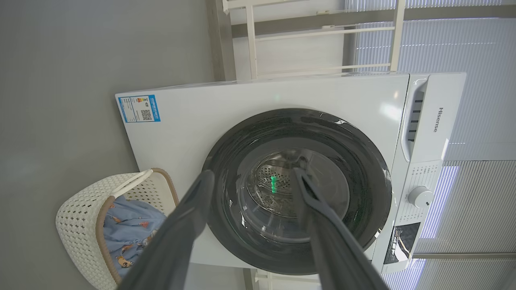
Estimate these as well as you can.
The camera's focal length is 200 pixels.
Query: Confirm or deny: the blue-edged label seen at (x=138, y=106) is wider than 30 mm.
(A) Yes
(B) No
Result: A
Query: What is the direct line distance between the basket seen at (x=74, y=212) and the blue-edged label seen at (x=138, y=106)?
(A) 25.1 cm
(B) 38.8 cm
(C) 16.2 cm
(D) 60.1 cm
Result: A
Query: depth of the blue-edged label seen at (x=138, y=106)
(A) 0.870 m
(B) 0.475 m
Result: B
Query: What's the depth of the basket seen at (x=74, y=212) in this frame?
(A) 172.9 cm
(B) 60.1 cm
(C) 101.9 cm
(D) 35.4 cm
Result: D
